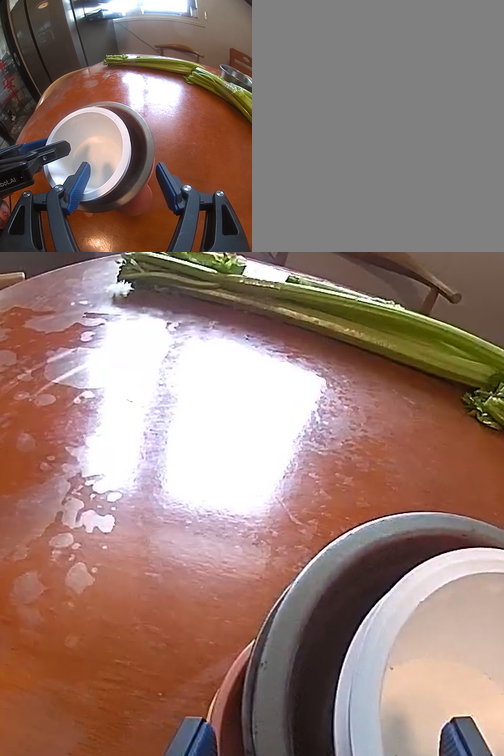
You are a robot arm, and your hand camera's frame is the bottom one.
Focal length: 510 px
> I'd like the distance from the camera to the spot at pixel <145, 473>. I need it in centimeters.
26.5 centimeters.
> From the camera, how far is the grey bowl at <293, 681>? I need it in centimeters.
11.8 centimeters.
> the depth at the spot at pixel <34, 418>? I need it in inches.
11.0 inches.
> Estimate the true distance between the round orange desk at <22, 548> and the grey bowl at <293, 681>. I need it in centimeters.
14.8 centimeters.
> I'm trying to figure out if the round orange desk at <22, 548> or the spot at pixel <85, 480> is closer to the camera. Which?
The round orange desk at <22, 548>.
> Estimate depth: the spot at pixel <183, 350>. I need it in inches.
14.9 inches.
